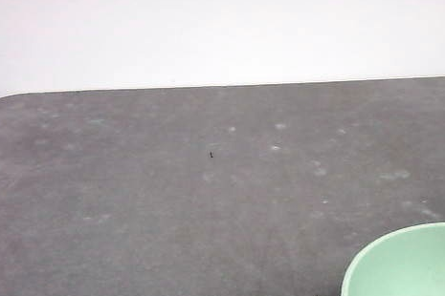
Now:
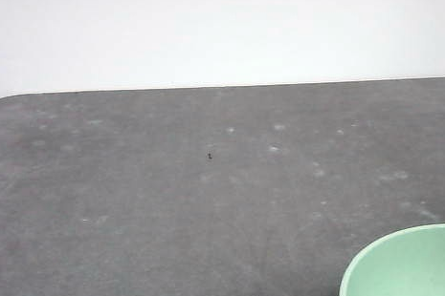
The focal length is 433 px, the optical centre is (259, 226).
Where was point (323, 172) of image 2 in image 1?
[325, 171]
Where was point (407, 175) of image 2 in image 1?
[408, 174]
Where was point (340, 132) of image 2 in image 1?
[341, 131]
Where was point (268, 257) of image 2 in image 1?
[270, 255]
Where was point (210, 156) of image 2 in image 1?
[211, 155]
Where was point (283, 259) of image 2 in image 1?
[285, 257]
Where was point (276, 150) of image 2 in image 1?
[277, 149]
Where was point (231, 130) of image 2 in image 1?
[232, 129]
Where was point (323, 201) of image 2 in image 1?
[325, 200]
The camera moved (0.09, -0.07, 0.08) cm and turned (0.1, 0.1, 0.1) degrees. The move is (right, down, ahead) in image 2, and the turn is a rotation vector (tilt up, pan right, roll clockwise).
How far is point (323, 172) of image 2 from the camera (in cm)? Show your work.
Match in image 1: (325, 171)
Lens distortion: small
Without the rotation = (325, 171) rotated by (-0.1, -0.1, -0.1) degrees = (324, 172)
Disparity in x = 324 - 323 = 1 px, too small to triangulate
Depth by eye ≈ 46.7 cm
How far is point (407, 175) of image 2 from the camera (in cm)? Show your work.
Match in image 1: (408, 174)
Lens distortion: small
Without the rotation = (408, 174) rotated by (-0.1, -0.1, -0.1) degrees = (407, 175)
Disparity in x = 407 - 407 = 0 px, too small to triangulate
Depth by eye ≈ 45.8 cm
